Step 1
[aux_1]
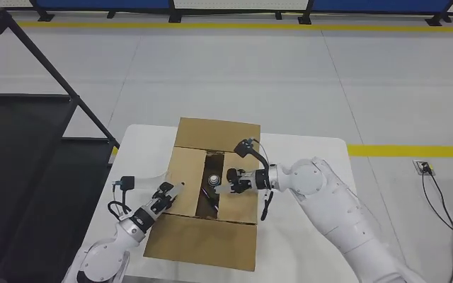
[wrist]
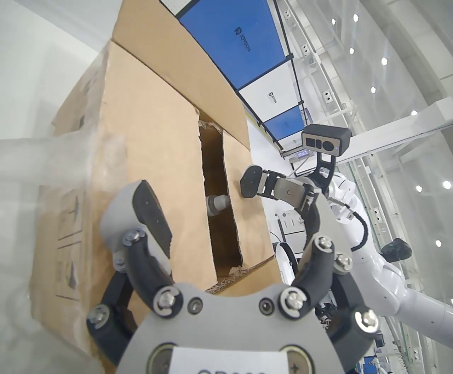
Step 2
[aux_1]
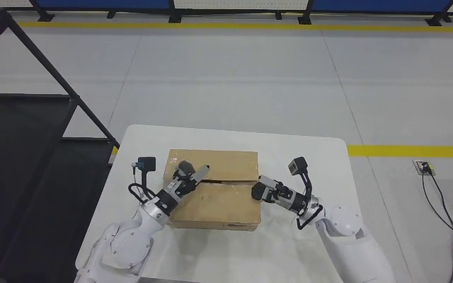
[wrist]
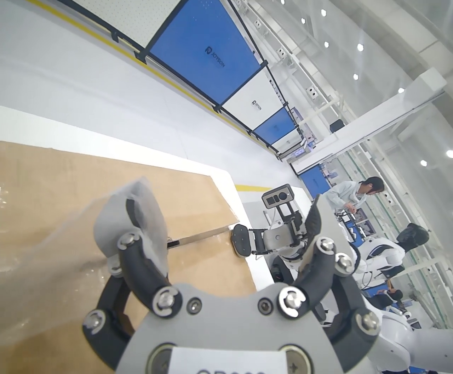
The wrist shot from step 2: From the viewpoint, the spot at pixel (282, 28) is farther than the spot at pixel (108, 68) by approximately 380 cm.
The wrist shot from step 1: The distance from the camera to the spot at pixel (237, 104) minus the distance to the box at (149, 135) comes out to 23 cm.
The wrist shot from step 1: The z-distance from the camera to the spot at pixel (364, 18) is 547 cm.
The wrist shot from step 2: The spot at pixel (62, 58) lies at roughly 105 cm from the camera.
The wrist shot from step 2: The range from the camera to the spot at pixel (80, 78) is 110 cm.
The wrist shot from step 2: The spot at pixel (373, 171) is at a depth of 551 cm.
